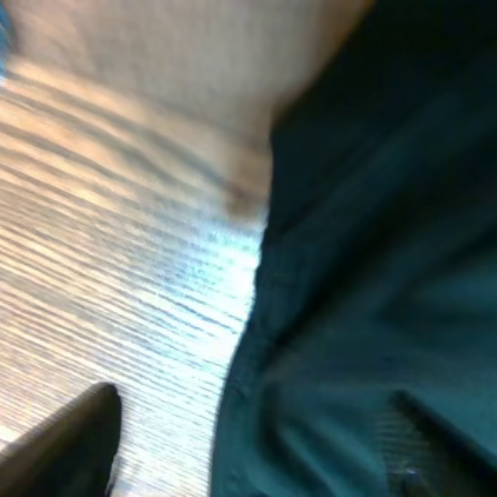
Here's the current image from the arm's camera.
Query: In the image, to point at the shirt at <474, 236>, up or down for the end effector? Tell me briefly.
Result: Up.
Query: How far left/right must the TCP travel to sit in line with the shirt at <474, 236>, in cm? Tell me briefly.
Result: About 5.1 cm to the right, I think.
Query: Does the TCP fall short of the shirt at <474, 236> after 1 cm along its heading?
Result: yes
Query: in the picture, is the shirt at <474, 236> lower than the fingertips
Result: No.
